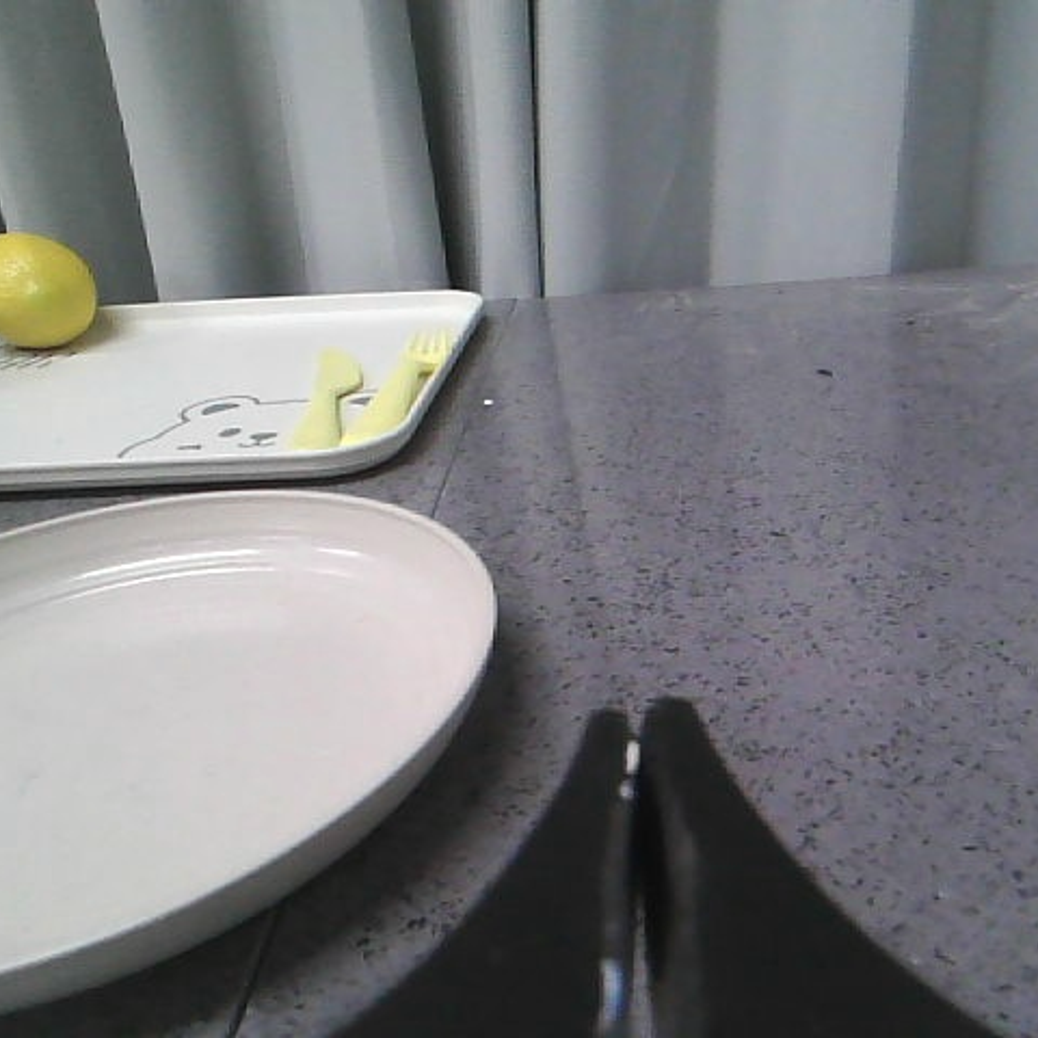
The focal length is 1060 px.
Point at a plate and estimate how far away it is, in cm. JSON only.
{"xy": [204, 686], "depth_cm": 29.7}
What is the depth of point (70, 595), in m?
0.33
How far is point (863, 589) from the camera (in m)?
0.33
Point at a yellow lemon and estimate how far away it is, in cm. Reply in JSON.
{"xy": [27, 286], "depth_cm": 58.7}
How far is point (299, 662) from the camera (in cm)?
30.4
